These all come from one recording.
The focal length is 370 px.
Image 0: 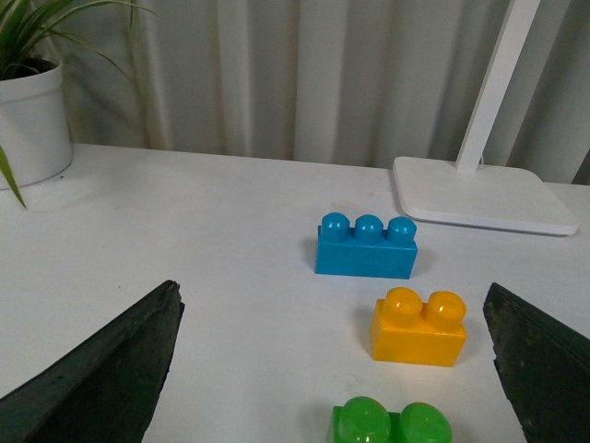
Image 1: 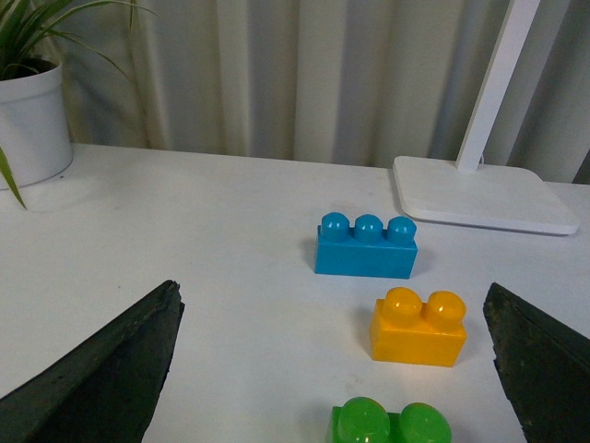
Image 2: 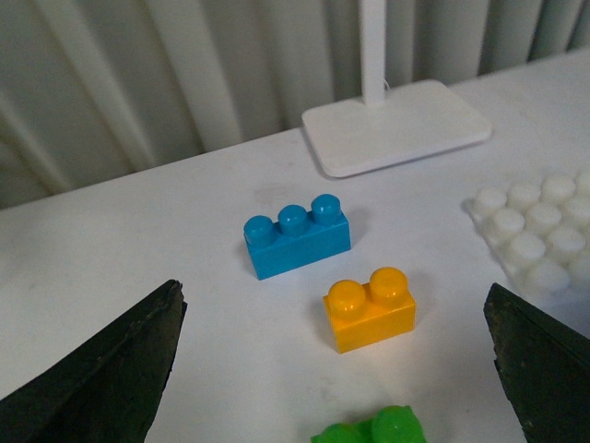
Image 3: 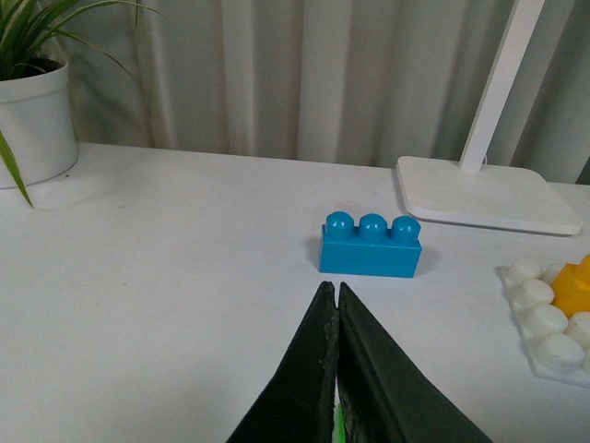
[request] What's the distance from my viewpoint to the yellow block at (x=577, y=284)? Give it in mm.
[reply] Maybe 308 mm.
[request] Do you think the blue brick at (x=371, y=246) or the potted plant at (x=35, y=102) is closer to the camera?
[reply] That's the blue brick.
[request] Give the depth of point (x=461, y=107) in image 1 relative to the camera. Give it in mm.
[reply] Point (x=461, y=107) in image 1 sits about 596 mm away.
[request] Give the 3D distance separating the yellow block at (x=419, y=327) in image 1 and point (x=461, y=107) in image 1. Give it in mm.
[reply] It's about 459 mm.
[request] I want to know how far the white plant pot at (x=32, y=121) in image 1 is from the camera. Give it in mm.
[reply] The white plant pot at (x=32, y=121) in image 1 sits about 454 mm away.
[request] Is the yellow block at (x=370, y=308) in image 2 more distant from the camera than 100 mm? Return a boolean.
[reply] True
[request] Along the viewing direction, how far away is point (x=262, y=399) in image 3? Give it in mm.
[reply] It's roughly 61 mm from the lens.
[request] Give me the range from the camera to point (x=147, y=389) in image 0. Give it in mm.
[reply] It's about 83 mm away.
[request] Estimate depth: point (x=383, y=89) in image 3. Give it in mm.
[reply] Around 605 mm.
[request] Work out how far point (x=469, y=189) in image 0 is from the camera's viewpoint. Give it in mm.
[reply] It's 503 mm away.
